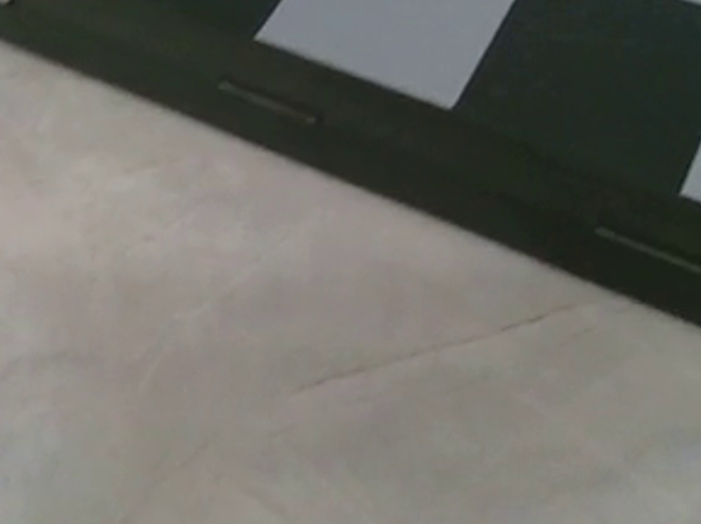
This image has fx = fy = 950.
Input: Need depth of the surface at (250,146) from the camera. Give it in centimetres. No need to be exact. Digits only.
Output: 21
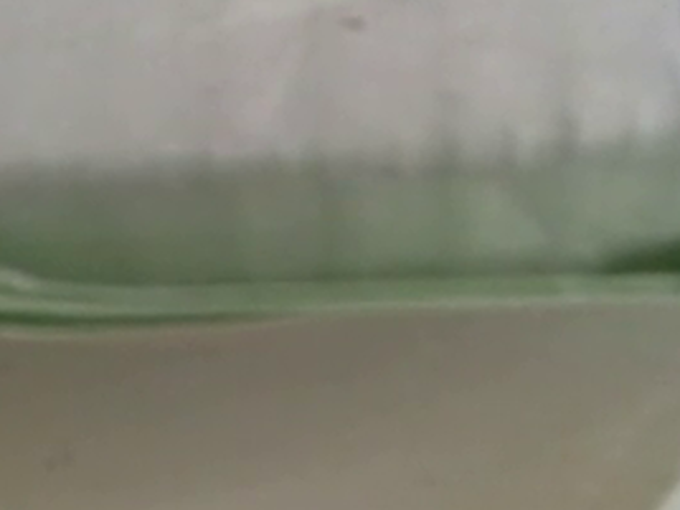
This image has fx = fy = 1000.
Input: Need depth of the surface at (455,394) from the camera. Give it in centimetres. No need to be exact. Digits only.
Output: 5
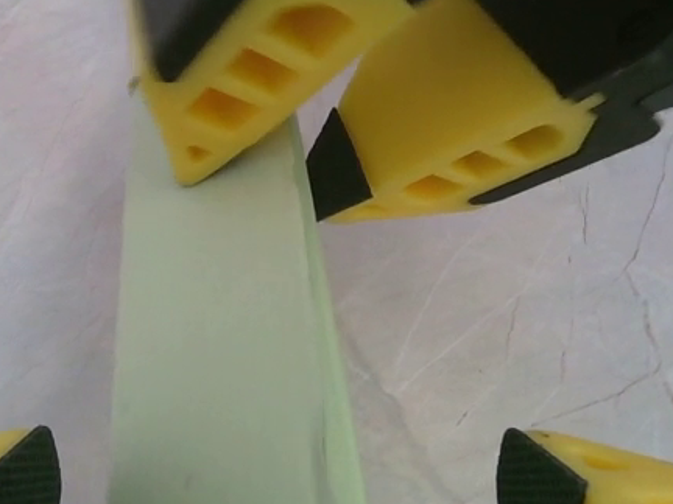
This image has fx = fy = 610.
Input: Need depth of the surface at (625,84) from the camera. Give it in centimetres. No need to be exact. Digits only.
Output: 10
